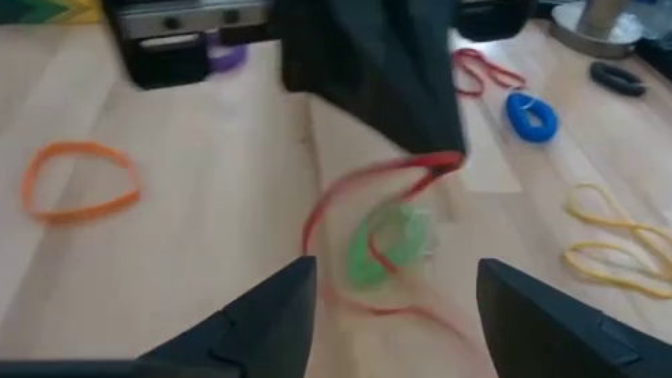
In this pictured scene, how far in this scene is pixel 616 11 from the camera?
0.457 m

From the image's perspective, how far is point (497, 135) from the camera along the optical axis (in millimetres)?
330

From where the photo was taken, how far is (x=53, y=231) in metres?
0.222

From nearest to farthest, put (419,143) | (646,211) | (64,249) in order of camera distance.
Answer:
(419,143), (64,249), (646,211)

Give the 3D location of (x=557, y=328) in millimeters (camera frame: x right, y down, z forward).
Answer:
(36, 23, 69)

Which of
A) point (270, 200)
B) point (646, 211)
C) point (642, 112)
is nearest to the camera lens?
point (270, 200)

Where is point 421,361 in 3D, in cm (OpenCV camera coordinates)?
(3.8, 7.7, 19.2)

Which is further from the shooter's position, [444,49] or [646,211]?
[646,211]

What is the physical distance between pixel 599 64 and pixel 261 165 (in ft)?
1.202

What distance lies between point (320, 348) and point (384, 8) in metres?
0.141

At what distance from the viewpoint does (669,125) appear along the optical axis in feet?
1.228

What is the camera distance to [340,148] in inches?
11.61

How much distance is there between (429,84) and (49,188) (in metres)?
0.210

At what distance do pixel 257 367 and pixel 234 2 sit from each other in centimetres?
13.7

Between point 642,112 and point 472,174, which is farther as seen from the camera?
point 642,112

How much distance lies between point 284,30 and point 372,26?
0.107 ft

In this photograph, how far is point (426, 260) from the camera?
0.234 meters

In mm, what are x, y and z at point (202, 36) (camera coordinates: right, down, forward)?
(-53, -61, 180)

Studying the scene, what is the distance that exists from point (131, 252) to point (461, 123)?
0.168m

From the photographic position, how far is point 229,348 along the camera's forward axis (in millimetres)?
62

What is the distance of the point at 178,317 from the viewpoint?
0.196m

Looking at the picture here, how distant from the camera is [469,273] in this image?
23.0 cm

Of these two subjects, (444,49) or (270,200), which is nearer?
(444,49)
